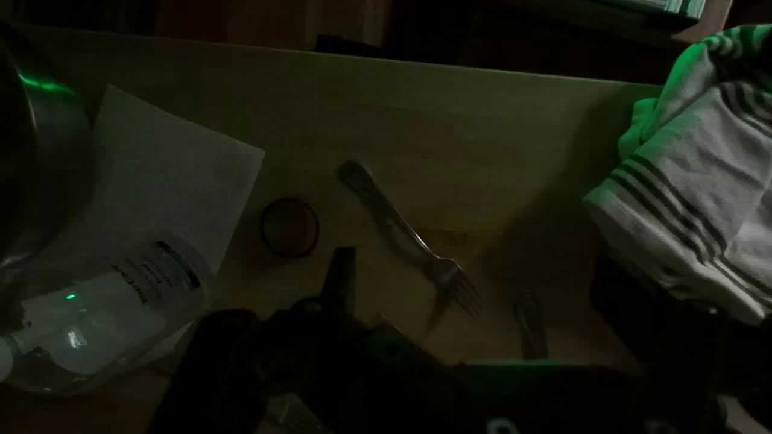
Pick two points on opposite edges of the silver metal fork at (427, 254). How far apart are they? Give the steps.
True size ≈ 20.3 cm
Edges: (343, 164), (479, 310)
Size in pixels = √((479 - 343)² + (310 - 164)²) = 200 px
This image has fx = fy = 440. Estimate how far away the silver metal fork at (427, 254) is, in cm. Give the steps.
Distance from the camera = focal length · true size / size in pixels = 440 · 20.3 / 200 = 44.7 cm
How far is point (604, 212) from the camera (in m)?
0.39
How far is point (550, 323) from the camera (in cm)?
45.1
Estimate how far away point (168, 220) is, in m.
0.45
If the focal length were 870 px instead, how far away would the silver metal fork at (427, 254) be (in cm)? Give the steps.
Distance from the camera = focal length · true size / size in pixels = 870 · 20.3 / 200 = 88.3 cm
